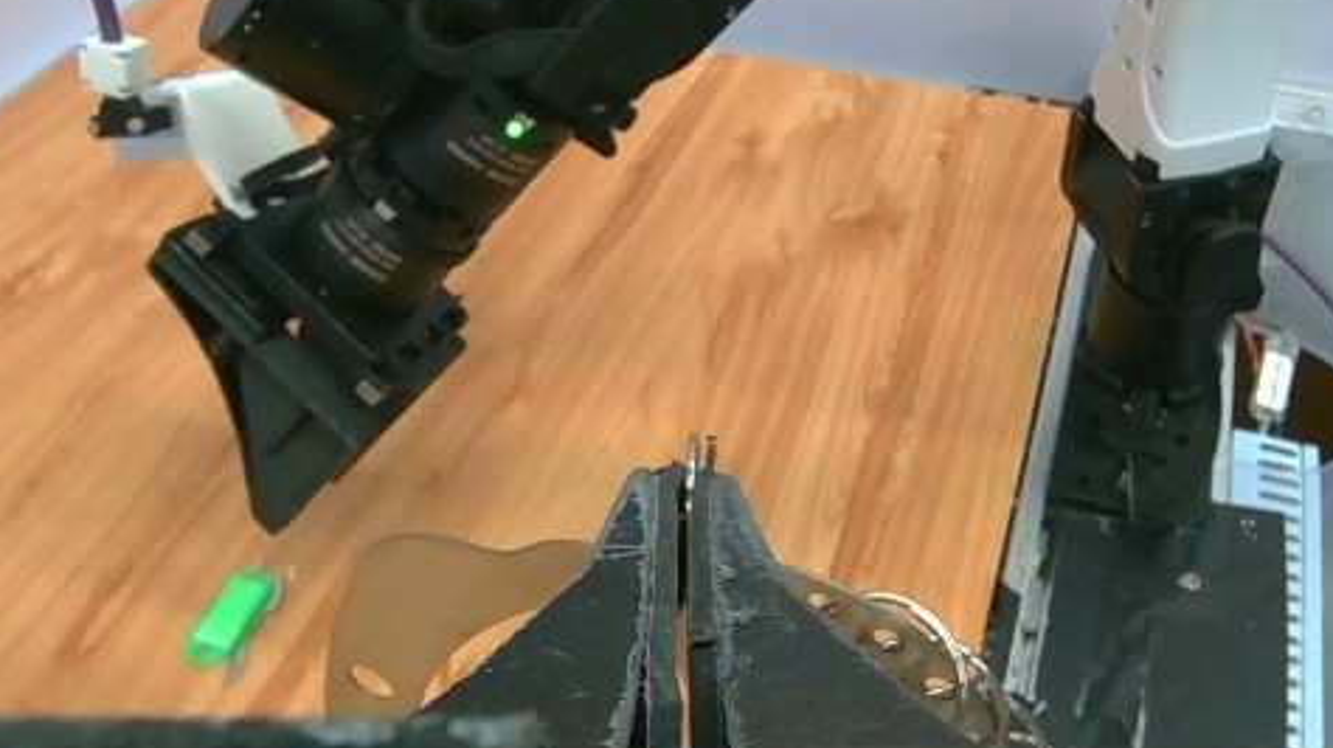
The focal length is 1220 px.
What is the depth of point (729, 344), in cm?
63.5
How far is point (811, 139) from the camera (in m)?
0.771
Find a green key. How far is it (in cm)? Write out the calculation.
Location: (226, 617)
Edge pixels: (197, 664), (268, 571)
Apparent size = √((268 - 197)² + (664 - 571)²) = 117 px
True size ≈ 4.7 cm
Distance from the camera = focal length · true size / apparent size = 1220 · 4.7 / 117 = 49.0 cm
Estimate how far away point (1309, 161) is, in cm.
73.8
